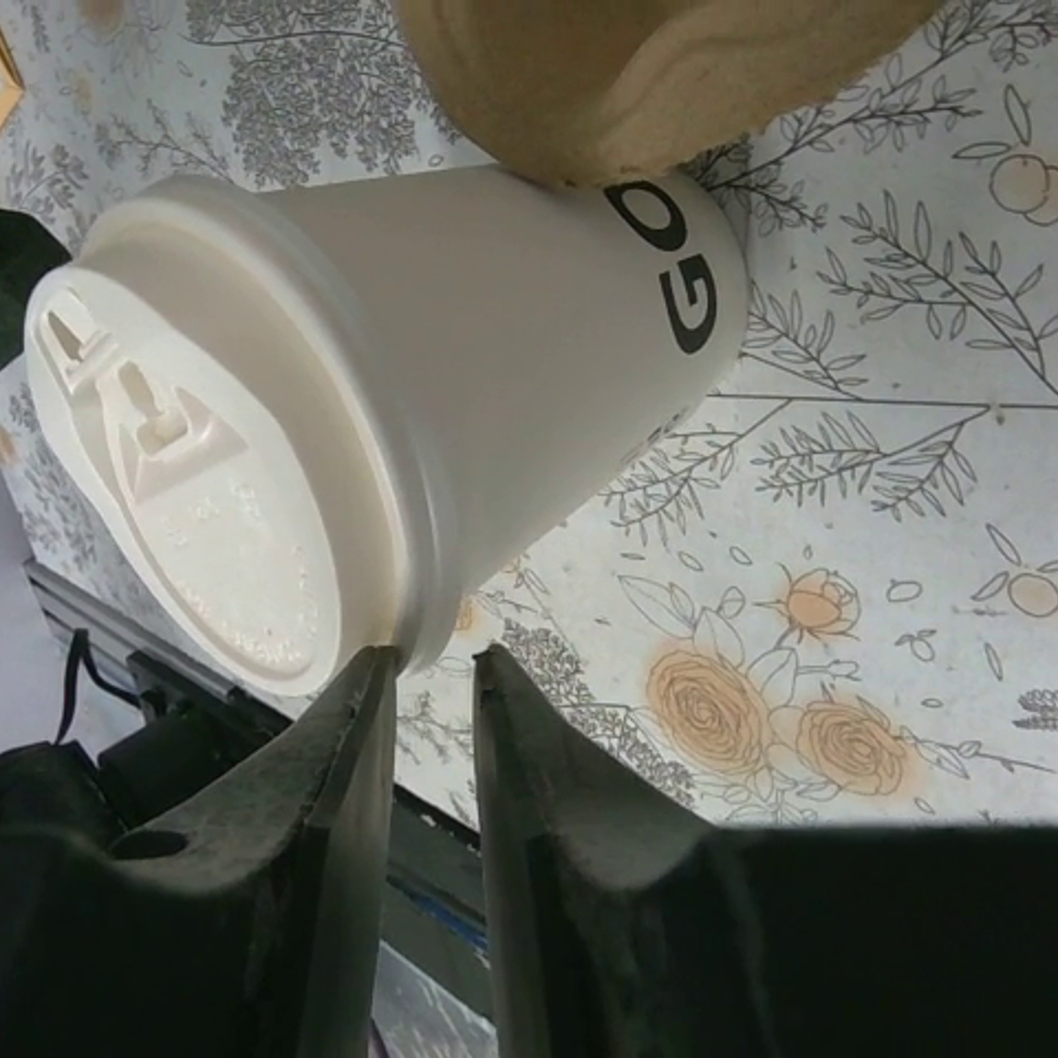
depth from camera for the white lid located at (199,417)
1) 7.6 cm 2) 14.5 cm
2) 14.5 cm
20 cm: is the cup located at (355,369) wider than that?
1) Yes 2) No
2) No
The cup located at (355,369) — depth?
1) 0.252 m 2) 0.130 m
2) 0.130 m
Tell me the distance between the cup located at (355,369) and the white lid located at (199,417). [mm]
30 mm
